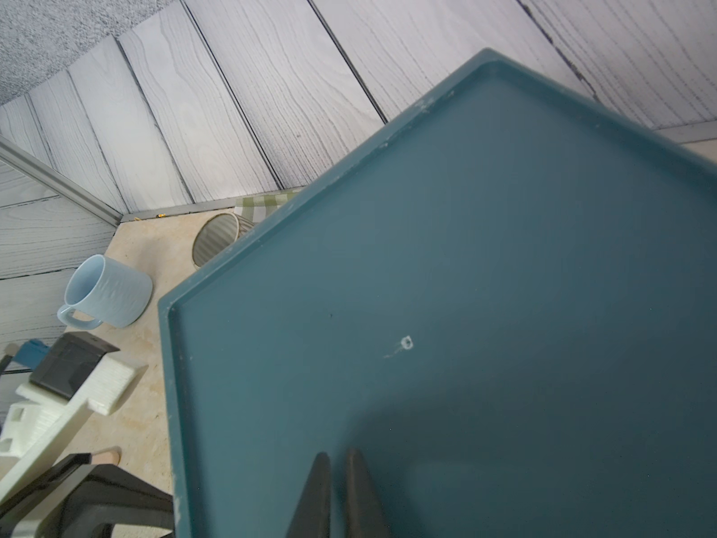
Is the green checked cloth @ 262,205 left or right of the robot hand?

Left.

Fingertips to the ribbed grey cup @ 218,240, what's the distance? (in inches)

14.9 in.

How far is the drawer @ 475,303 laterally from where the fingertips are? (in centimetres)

Right 4.0 cm.

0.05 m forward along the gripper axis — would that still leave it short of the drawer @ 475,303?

No.

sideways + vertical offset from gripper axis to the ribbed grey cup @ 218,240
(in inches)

Left 7.1 in / down 2.1 in.

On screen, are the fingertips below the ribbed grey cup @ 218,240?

Yes.

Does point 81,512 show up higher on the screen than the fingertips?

No.

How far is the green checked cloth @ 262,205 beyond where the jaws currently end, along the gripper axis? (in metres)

0.395 m.

